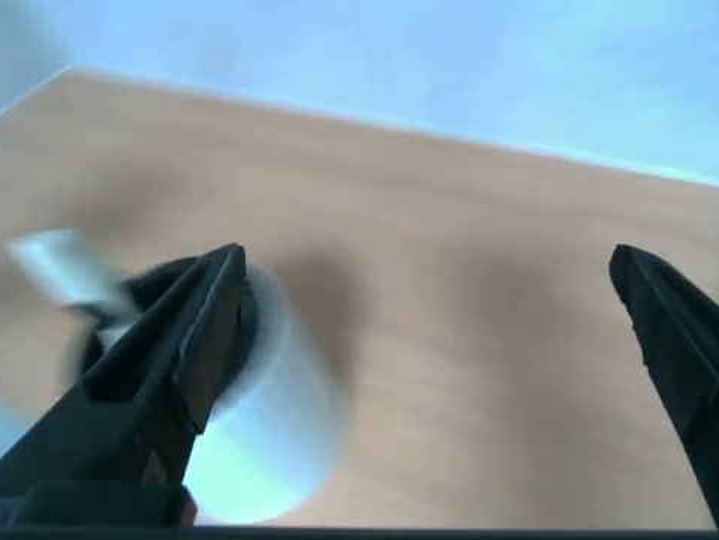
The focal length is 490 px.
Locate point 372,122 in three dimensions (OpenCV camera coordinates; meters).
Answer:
(0.021, -0.223, 0.737)

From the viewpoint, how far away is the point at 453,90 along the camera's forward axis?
63.3cm

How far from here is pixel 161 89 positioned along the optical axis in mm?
902

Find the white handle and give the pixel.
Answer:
[60, 263]

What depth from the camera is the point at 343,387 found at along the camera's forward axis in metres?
0.514

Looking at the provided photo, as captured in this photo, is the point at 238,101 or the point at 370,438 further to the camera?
the point at 238,101

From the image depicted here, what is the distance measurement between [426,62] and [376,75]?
0.080m

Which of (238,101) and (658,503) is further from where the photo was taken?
(238,101)

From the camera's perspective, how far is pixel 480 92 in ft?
2.024

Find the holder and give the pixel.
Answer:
(255,398)

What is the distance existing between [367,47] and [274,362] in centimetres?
47.7

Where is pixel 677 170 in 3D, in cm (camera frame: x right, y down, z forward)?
(39.0, -12.2, 56.7)

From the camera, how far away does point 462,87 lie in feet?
2.045

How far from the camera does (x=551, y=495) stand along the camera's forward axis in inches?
15.81

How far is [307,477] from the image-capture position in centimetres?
44.8

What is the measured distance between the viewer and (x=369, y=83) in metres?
0.687

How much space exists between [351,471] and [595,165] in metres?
0.475

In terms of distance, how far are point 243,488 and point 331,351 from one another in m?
0.177

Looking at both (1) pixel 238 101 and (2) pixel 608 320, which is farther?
(1) pixel 238 101
